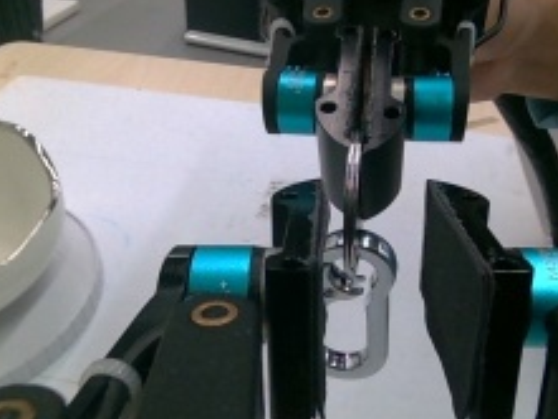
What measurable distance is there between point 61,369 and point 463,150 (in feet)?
1.257

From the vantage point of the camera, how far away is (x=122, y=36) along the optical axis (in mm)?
2161

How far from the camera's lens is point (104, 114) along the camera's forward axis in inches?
20.54

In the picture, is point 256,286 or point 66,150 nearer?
point 256,286

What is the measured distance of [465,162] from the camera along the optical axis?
49.4 centimetres

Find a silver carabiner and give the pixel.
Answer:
(354,309)

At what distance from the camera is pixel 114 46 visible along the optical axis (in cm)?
208.4

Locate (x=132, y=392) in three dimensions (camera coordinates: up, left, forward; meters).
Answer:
(-0.022, 0.017, 0.067)

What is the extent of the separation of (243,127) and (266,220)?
0.133 m

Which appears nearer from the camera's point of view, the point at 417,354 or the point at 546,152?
the point at 546,152

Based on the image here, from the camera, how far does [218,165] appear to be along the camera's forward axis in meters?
0.469

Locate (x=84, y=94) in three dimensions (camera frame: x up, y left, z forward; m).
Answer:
(0.113, 0.189, 0.550)

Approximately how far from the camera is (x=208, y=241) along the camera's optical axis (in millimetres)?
397

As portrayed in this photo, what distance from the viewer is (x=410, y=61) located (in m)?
0.137

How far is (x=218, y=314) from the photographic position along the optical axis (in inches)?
2.89

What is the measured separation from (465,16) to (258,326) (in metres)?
0.117

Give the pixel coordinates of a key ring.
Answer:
(354, 180)

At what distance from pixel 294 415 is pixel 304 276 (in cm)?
2.3

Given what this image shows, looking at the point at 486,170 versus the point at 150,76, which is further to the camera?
the point at 150,76
